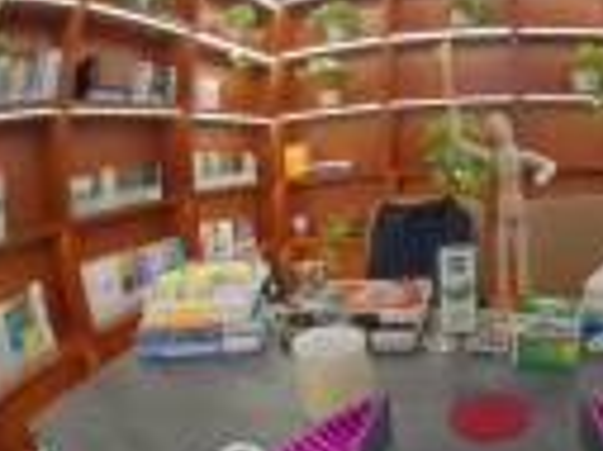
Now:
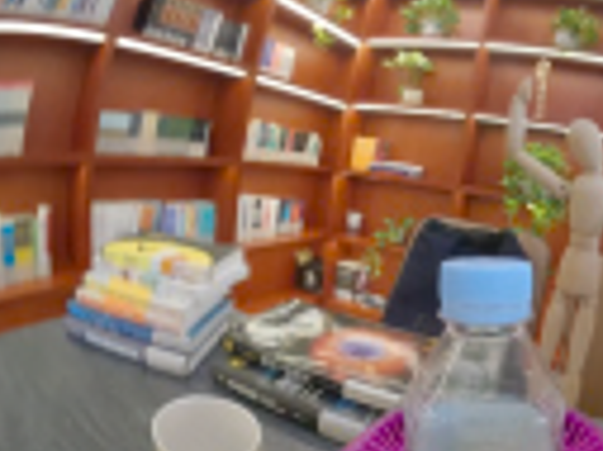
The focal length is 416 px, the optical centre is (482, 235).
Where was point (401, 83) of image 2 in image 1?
[317, 88]
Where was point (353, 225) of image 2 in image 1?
[300, 228]
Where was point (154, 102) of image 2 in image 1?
[107, 159]
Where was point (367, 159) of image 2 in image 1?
[300, 165]
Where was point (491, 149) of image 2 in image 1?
[410, 131]
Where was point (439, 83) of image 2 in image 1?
[352, 81]
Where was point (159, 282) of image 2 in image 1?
[214, 291]
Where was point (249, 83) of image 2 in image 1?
[186, 120]
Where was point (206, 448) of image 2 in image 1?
[319, 364]
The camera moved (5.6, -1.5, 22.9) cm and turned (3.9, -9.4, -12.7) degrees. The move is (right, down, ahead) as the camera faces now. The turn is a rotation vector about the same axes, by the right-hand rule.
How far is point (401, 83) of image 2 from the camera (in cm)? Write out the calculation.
In image 1: (317, 88)
Lens distortion: too large to triangulate
Depth ≈ 246.8 cm
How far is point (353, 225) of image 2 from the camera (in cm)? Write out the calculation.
In image 1: (300, 228)
Lens distortion: too large to triangulate
Depth ≈ 259.5 cm
